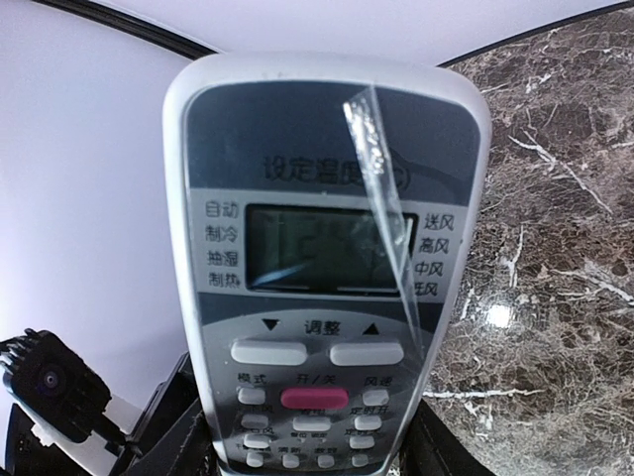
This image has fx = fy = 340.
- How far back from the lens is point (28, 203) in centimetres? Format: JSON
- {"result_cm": 48.2}
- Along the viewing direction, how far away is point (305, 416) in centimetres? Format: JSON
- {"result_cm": 7.0}
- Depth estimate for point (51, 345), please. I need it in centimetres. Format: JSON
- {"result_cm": 11.7}
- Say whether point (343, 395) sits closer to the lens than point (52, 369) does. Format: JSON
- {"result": true}
